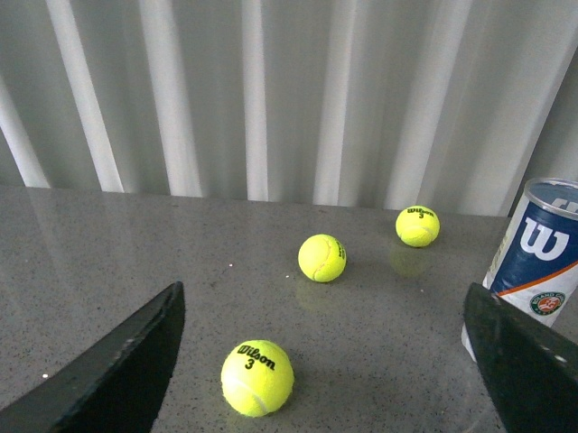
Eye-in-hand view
tennis can pixel: (537, 262)
camera depth of the Wilson ball at (257, 377) (millimetres): 313
